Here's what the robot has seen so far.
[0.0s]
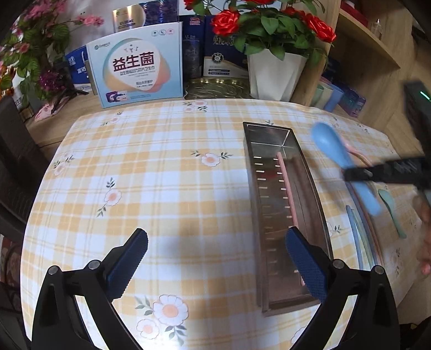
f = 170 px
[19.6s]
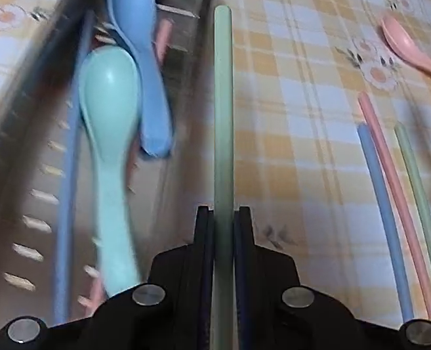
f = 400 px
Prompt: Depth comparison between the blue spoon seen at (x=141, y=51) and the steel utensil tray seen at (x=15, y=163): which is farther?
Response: The blue spoon.

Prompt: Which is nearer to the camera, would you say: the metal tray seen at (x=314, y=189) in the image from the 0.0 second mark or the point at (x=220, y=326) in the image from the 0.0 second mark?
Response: The point at (x=220, y=326) in the image from the 0.0 second mark.

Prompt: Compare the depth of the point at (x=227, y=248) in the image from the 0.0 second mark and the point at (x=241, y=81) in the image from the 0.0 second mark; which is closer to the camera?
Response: The point at (x=227, y=248) in the image from the 0.0 second mark.

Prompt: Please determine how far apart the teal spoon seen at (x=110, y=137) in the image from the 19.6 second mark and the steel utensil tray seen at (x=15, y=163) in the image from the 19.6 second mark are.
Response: 5.5 centimetres.

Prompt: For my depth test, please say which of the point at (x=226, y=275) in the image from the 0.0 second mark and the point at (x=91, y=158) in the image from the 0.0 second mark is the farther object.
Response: The point at (x=91, y=158) in the image from the 0.0 second mark.

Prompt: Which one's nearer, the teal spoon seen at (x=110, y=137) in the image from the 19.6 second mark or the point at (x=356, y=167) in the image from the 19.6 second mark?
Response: The teal spoon seen at (x=110, y=137) in the image from the 19.6 second mark.

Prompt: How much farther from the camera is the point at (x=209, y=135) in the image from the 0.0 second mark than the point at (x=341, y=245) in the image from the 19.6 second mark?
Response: 9.1 centimetres.

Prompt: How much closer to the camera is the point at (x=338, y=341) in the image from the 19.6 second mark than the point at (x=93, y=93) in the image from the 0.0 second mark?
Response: 44.9 centimetres.

